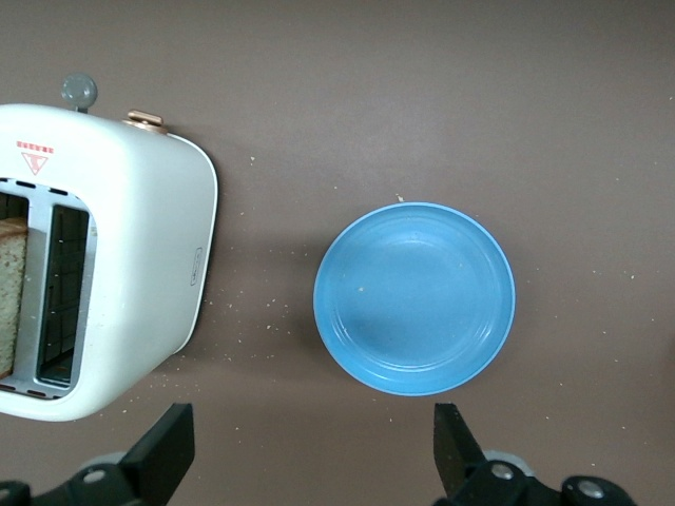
- How wide should I open the fingers to get around the blue plate? I need it in cm. Leave out the unit.
= 19.9
- Length of the straight line joining the white toaster @ (116, 197) and the blue plate @ (416, 290)? I need it in cm. Leave out the unit.
= 28.4
- What's the distance to the blue plate from the camera position? I need it in cm. Leave out the unit.
= 42.3
